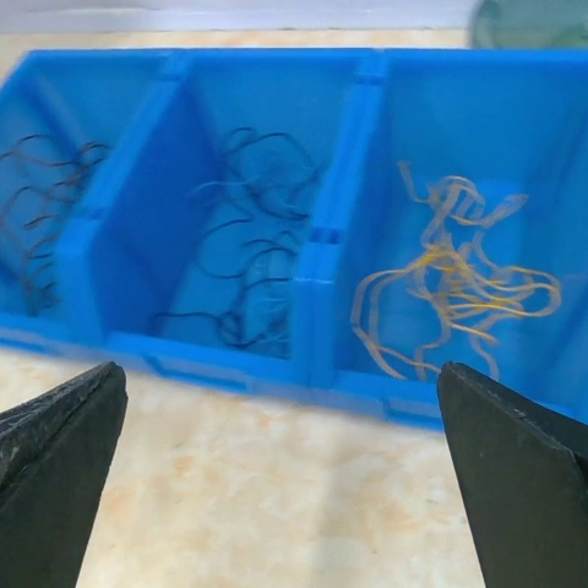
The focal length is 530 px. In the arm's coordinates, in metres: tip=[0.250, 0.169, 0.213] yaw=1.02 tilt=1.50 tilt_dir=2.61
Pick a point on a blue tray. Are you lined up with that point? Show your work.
Blue tray: at (158, 213)
Spot straight below the gripper: (349, 530)
Error right in the image ~ -0.121 m
Error up in the image ~ 0.204 m
Image right, in the arm's axes = (cos(yaw), sin(yaw)) = (cos(1.02), sin(1.02)) = (0.523, 0.852)
Image up, in the arm's axes = (-sin(yaw), cos(yaw)) = (-0.852, 0.523)
Move = error right * image right + error up * image up = -0.121 * (0.523, 0.852) + 0.204 * (-0.852, 0.523) = (-0.237, 0.004) m
New position = tip + move = (0.250, 0.169) + (-0.237, 0.004) = (0.013, 0.173) m
Distance to move = sqrt((-0.237)**2 + 0.004**2) = 0.237 m
Lined up (within 0.02 m)? 0.237 >= 0.02, so no
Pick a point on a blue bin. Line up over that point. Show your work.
Blue bin: at (501, 119)
Spot straight below the gripper: (349, 530)
Error right in the image ~ 0.131 m
Error up in the image ~ 0.257 m
Image right, in the arm's axes = (cos(yaw), sin(yaw)) = (cos(1.02), sin(1.02)) = (0.523, 0.852)
Image up, in the arm's axes = (-sin(yaw), cos(yaw)) = (-0.852, 0.523)
Move = error right * image right + error up * image up = 0.131 * (0.523, 0.852) + 0.257 * (-0.852, 0.523) = (-0.150, 0.246) m
New position = tip + move = (0.250, 0.169) + (-0.150, 0.246) = (0.100, 0.415) m
Distance to move = sqrt((-0.150)**2 + 0.246**2) = 0.288 m
Already lined up (within 0.02 m)? 0.288 >= 0.02, so no
